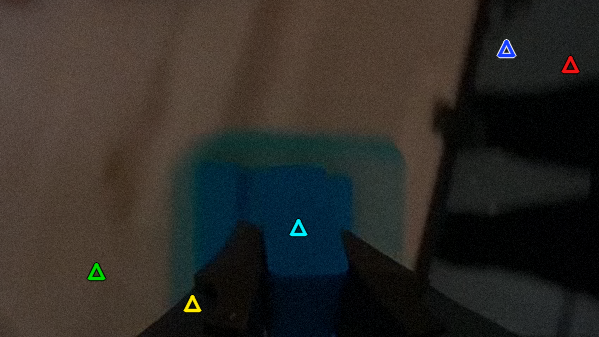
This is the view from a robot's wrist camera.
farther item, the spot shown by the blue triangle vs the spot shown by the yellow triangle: spot shown by the blue triangle
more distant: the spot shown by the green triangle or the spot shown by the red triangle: spot shown by the red triangle
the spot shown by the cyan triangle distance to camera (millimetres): 88
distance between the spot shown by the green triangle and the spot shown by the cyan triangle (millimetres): 203
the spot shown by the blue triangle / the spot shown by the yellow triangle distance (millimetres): 1835
